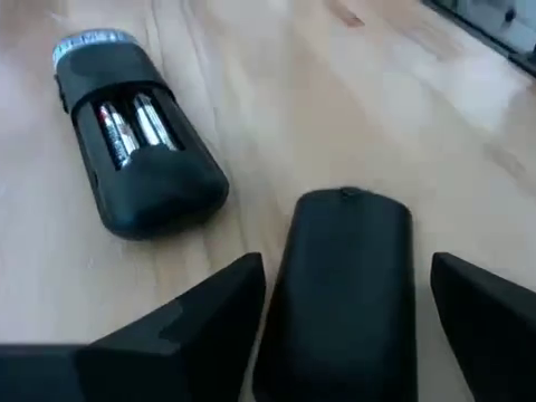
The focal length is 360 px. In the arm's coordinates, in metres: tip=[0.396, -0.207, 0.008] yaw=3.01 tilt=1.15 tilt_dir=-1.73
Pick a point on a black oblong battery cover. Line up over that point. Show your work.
Black oblong battery cover: at (337, 350)
Where the gripper would land: (348, 267)
Offset right in the picture ≈ -0.005 m
Offset up in the picture ≈ -0.028 m
Picture right, in the arm's axes = (cos(yaw), sin(yaw)) = (cos(3.01), sin(3.01)) = (-0.991, 0.131)
Picture up, in the arm's axes = (-sin(yaw), cos(yaw)) = (-0.131, -0.991)
Move = offset right × picture right + offset up × picture up = -0.005 × (-0.991, 0.131) + (-0.028) × (-0.131, -0.991) = (0.009, 0.027) m
Goal = tip + move = (0.396, -0.207) + (0.009, 0.027) = (0.405, -0.180) m
Distance to move = √(0.009² + 0.027²) = 0.028 m
Lined up already (within 0.02 m)? 0.028 ≥ 0.02, so no
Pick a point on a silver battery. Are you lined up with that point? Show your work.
Silver battery: at (122, 139)
Where the gripper would land: (348, 267)
Offset right in the picture ≈ -0.080 m
Offset up in the picture ≈ 0.041 m
Picture right, in the arm's axes = (cos(yaw), sin(yaw)) = (cos(3.01), sin(3.01)) = (-0.991, 0.131)
Picture up, in the arm's axes = (-sin(yaw), cos(yaw)) = (-0.131, -0.991)
Move = offset right × picture right + offset up × picture up = -0.080 × (-0.991, 0.131) + 0.041 × (-0.131, -0.991) = (0.074, -0.051) m
Goal = tip + move = (0.396, -0.207) + (0.074, -0.051) = (0.470, -0.258) m
Distance to move = √(0.074² + (-0.051)²) = 0.090 m
Lined up (within 0.02 m)? 0.090 ≥ 0.02, so no
